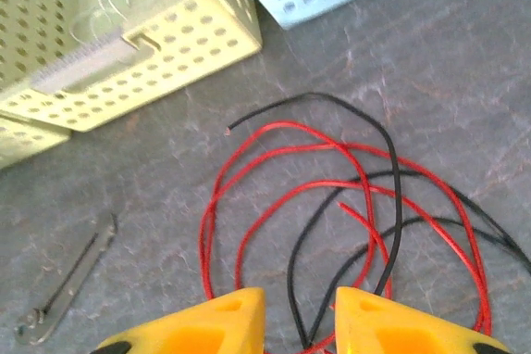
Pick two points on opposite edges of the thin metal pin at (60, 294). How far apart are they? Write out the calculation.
Physical size ≈ 13.6 cm
Edge pixels: (23, 344), (117, 220)
Size in pixels = sqrt((117 - 23)^2 + (344 - 220)^2) = 156 px
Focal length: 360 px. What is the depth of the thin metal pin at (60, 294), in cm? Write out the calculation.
Distance from the camera = focal length * physical size / size in pixels = 360 * 13.6 / 156 = 31.4 cm
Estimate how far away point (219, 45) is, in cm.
25.3
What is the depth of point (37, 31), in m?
0.320
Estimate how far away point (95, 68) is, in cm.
22.6
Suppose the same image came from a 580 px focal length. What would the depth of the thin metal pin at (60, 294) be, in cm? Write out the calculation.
Distance from the camera = focal length * physical size / size in pixels = 580 * 13.6 / 156 = 50.6 cm
